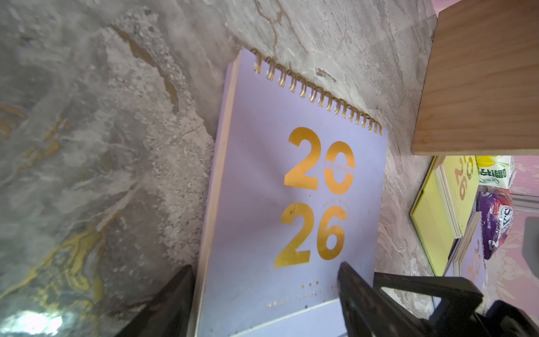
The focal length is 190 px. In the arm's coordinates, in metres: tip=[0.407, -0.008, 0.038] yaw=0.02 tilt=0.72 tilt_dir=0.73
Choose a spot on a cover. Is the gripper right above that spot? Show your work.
Cover: pixel (291, 175)
Where the gripper would land: (256, 262)
Error right in the image ~ 0.024 m
Error up in the image ~ 0.045 m
Image right, in the arm's axes = (cos(yaw), sin(yaw)) = (cos(0.02), sin(0.02)) = (1.000, 0.020)
Image up, in the arm's axes = (-sin(yaw), cos(yaw)) = (-0.020, 1.000)
Move = error right * image right + error up * image up = 0.024 * (1.000, 0.020) + 0.045 * (-0.020, 1.000) = (0.023, 0.045) m
New position = tip + move = (0.407, -0.008) + (0.023, 0.045) = (0.430, 0.037) m
Distance to move = sqrt(0.023**2 + 0.045**2) = 0.051 m
Lined up (within 0.02 m)? 0.051 >= 0.02, so no
